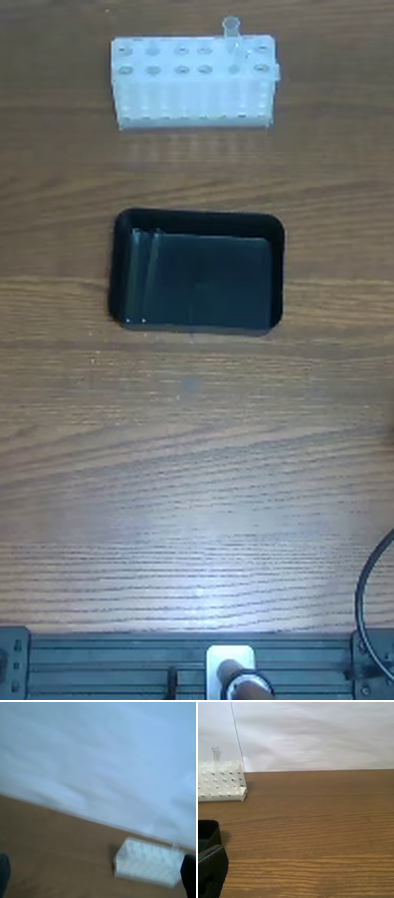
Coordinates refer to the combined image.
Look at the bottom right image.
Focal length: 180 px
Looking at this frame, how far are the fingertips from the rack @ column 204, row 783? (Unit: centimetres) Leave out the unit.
44.8

